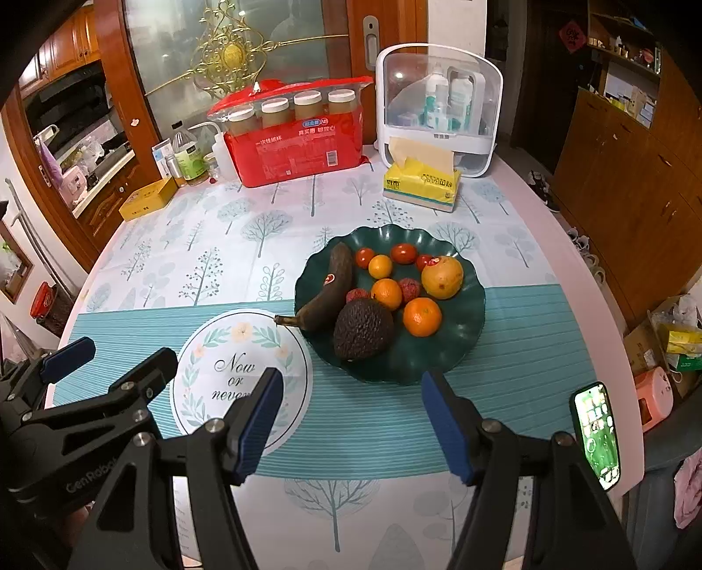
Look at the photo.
(1) Say whether pixel (459,455) sits closer to the lens than the yellow-red mango seen at (442,276) does. Answer yes or no.
Solution: Yes
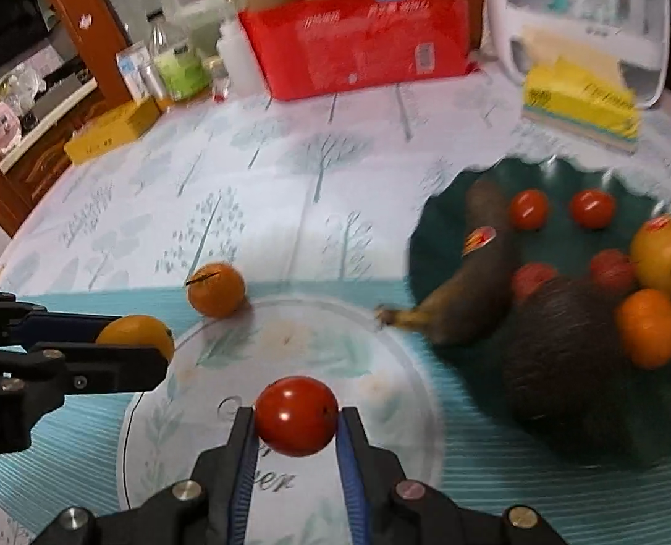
(2) Say whether pixel (446,484) sits closer to the lens than the tomato seen at (296,416) does. Answer yes or no.
Solution: No
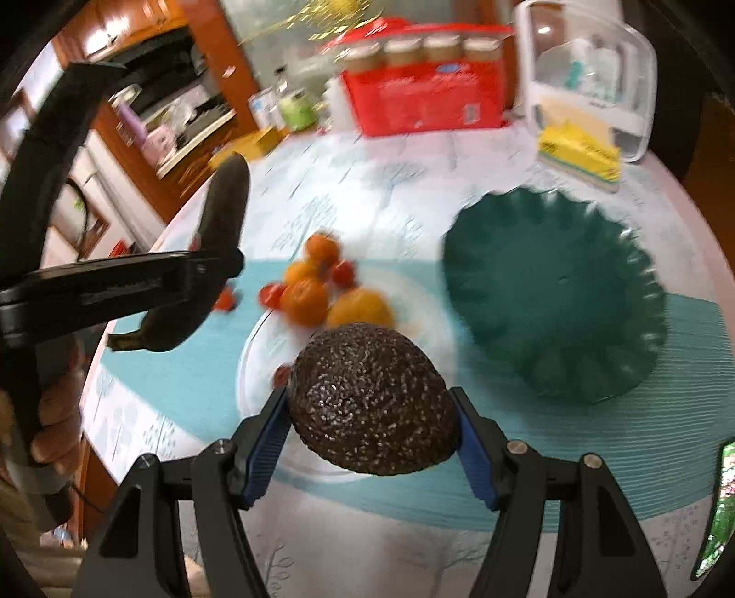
(3) Say whether the yellow box seen at (579,152) sits closer to the lens than the banana seen at (225,207) does. Answer yes or no.
Solution: No
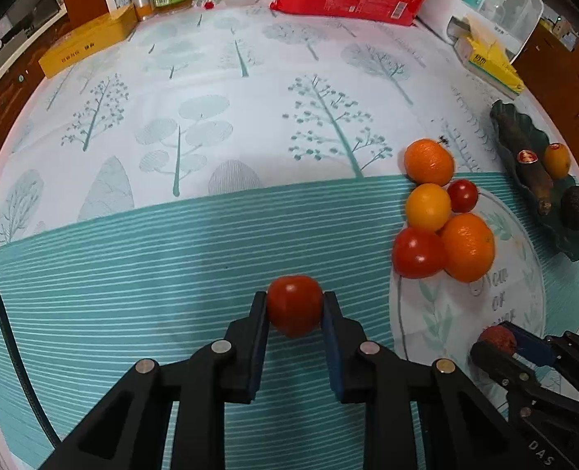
(4) Say whether the small red tomato seen at (294,311) sits closer to the lens than pixel (417,134) does. Answer yes or no.
Solution: Yes
